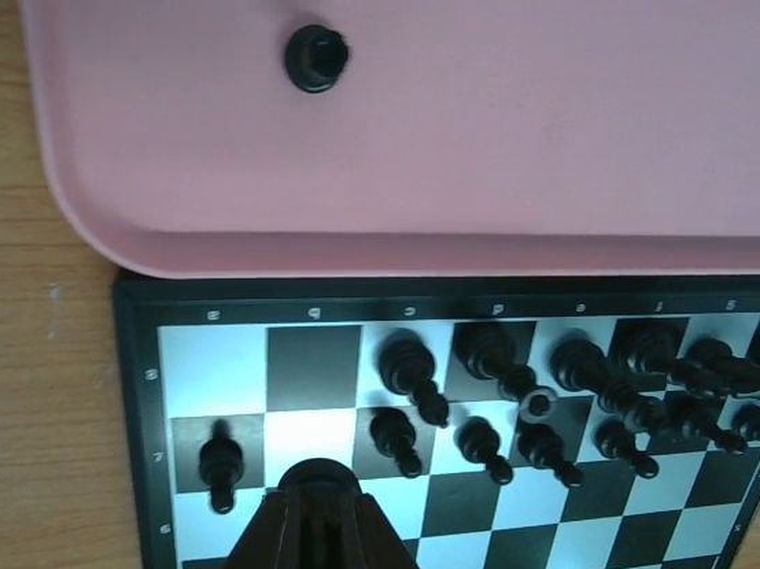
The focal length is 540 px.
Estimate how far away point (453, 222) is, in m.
0.18
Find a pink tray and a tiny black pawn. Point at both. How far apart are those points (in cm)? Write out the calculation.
Pink tray: pixel (506, 136), depth: about 17.4 cm
Tiny black pawn: pixel (220, 469), depth: about 17.8 cm
Gap in the image plane: about 14.4 cm
Depth gap = 17.8 - 17.4 = 0.4 cm
Straight-line distance = sqrt(gap in the image plane^2 + depth gap^2) = sqrt(14.4^2 + 0.4^2) = 14.4 cm
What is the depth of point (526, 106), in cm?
17.1
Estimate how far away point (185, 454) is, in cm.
18.4
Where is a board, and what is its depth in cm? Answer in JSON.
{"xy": [607, 568], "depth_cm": 24.7}
